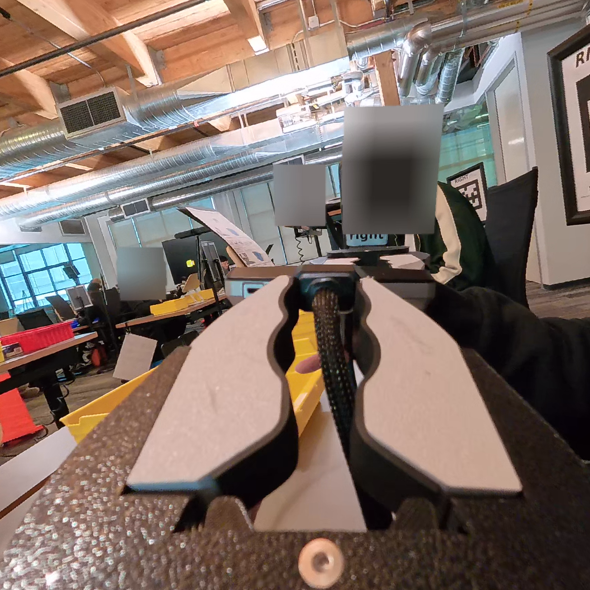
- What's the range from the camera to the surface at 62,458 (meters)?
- 0.620 metres
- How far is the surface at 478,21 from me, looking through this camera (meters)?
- 3.010 metres
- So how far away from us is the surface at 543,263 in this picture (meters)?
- 3.604 metres
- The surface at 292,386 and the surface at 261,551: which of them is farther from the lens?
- the surface at 292,386
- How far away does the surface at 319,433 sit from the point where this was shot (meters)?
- 0.472 metres
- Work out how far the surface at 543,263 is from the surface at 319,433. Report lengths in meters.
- 4.090 metres
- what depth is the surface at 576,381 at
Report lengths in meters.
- 0.308 metres
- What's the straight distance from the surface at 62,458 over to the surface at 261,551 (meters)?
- 0.723 metres
